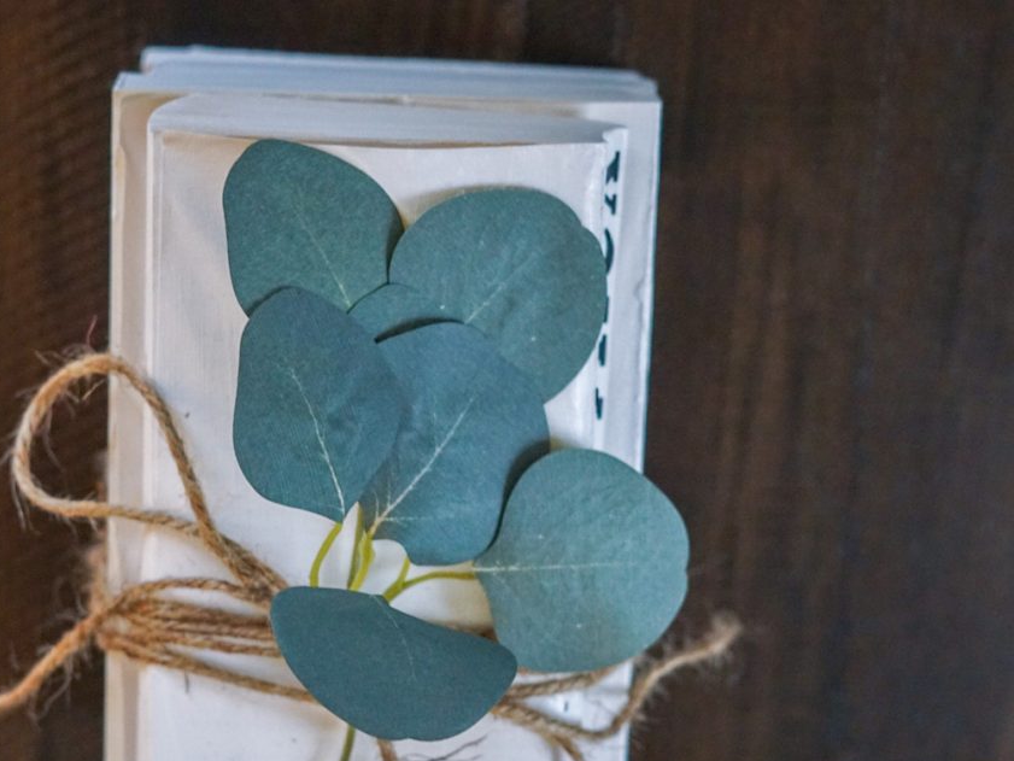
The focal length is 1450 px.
Find the distance between the eucalyptus leaf at (x=387, y=665) and the green stem at (x=425, y=578).
A: 1 cm B: 3 cm C: 2 cm
=> B
Find the distance between the twine bow at (x=245, y=625) and pixel (x=283, y=181).
A: 11 cm B: 6 cm
=> A
Find the distance between pixel (x=1010, y=62) and pixel (x=300, y=239).
A: 25 cm B: 52 cm
=> A
From this vantage point, how far off is the eucalyptus leaf at (x=387, y=665)?
A: 96 cm B: 34 cm C: 57 cm D: 161 cm
=> B
